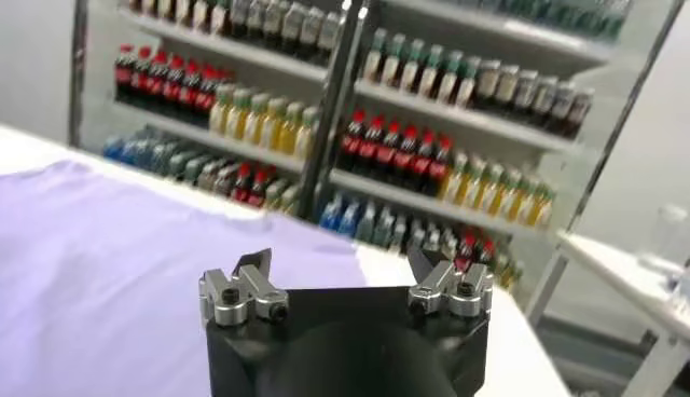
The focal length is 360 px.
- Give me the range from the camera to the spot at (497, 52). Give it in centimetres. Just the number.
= 120
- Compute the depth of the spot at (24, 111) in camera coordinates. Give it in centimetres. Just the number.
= 180
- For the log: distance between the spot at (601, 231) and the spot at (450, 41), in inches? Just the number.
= 51
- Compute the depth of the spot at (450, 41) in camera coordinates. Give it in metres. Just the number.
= 1.21
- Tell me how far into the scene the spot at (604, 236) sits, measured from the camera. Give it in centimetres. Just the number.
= 180
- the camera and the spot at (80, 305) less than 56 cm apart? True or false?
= True
